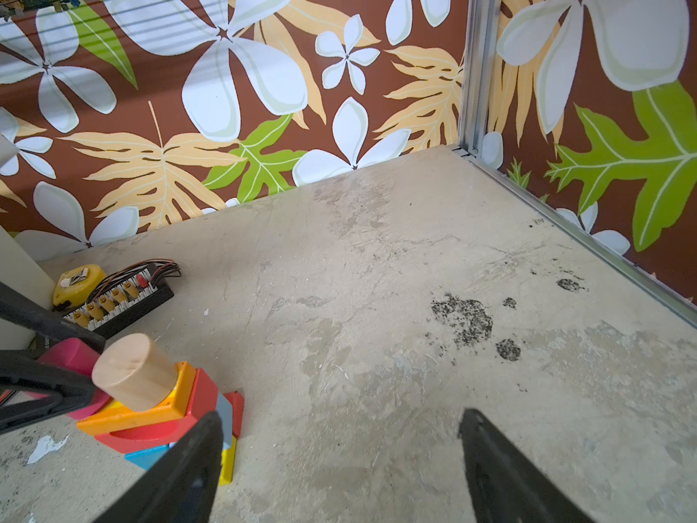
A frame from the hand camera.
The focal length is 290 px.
(1) distance from camera to the yellow tape measure at (78, 278)?
Solution: 380 mm
(2) Tell me which of the black connector board at (122, 301) and the tan cylinder at (134, 371) sits nearer to the lens.
Solution: The tan cylinder
(3) Which one is more in the foreground, pixel (371, 470) or the pink cylinder at (69, 358)?
Solution: The pink cylinder at (69, 358)
(4) Depth reading at pixel (485, 310)?
Solution: 280 mm
(5) Which sits further from the lens, pixel (1, 300) or pixel (397, 222)?
Solution: Pixel (397, 222)
